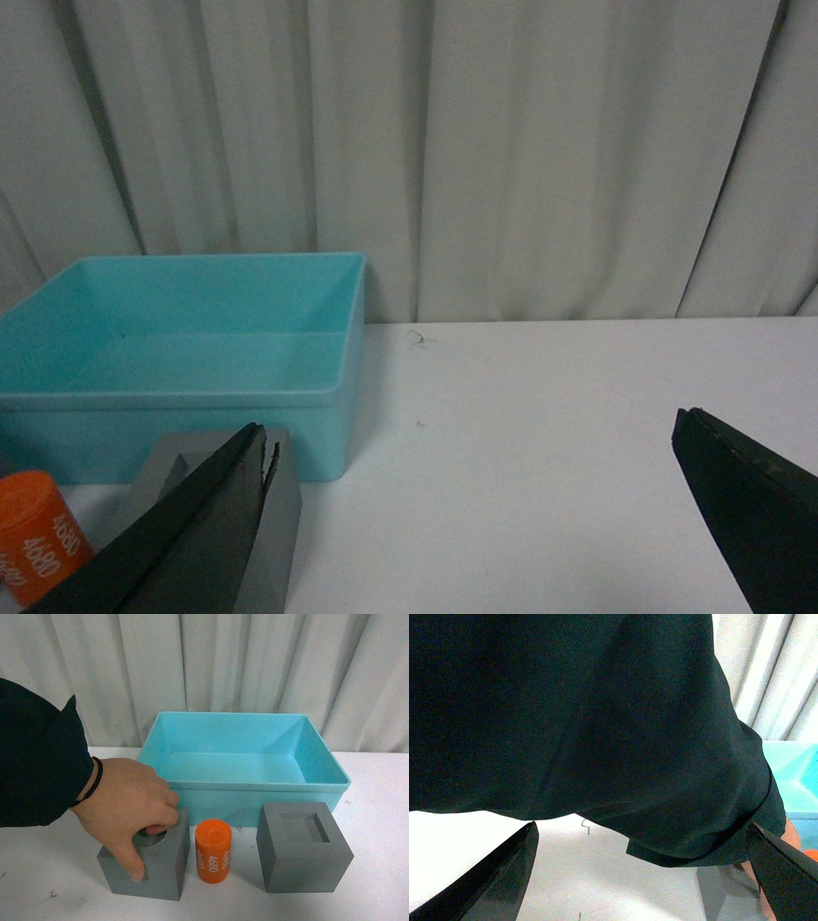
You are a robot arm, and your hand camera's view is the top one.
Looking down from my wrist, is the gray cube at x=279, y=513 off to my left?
Yes

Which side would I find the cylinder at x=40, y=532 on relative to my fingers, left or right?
left

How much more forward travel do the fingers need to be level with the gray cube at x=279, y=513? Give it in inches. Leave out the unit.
5.4

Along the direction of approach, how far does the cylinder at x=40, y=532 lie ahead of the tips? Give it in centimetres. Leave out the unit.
11.9

